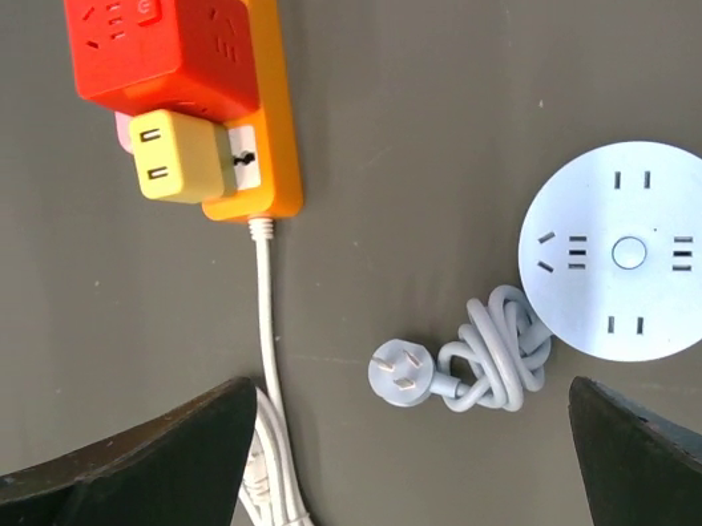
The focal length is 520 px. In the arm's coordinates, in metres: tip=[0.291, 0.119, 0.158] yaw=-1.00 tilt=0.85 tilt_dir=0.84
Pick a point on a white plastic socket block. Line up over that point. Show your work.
White plastic socket block: at (636, 233)
Spot straight below the gripper: (477, 348)
Offset right in the picture: about 0.069 m
Offset up in the picture: about 0.053 m
Picture right, in the arm's axes = (cos(yaw), sin(yaw)) = (cos(-1.00), sin(-1.00)) = (0.540, -0.841)
Picture up, in the arm's axes = (-sin(yaw), cos(yaw)) = (0.841, 0.540)
Move = offset right * picture right + offset up * picture up = 0.069 * (0.540, -0.841) + 0.053 * (0.841, 0.540) = (0.082, -0.029) m
New position = tip + move = (0.291, 0.119) + (0.082, -0.029) = (0.373, 0.090) m
Distance to move = sqrt(0.082^2 + (-0.029)^2) = 0.087 m
Lined up already (within 0.02 m)? 0.087 >= 0.02, so no
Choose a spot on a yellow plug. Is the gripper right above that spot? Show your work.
Yellow plug: at (181, 152)
Spot straight below the gripper: (477, 348)
Offset right in the picture: about -0.140 m
Offset up in the picture: about 0.092 m
Picture right, in the arm's axes = (cos(yaw), sin(yaw)) = (cos(-1.00), sin(-1.00)) = (0.540, -0.841)
Picture up, in the arm's axes = (-sin(yaw), cos(yaw)) = (0.841, 0.540)
Move = offset right * picture right + offset up * picture up = -0.140 * (0.540, -0.841) + 0.092 * (0.841, 0.540) = (0.002, 0.167) m
New position = tip + move = (0.291, 0.119) + (0.002, 0.167) = (0.293, 0.286) m
Distance to move = sqrt(0.002^2 + 0.167^2) = 0.167 m
Lined up (within 0.02 m)? 0.167 >= 0.02, so no
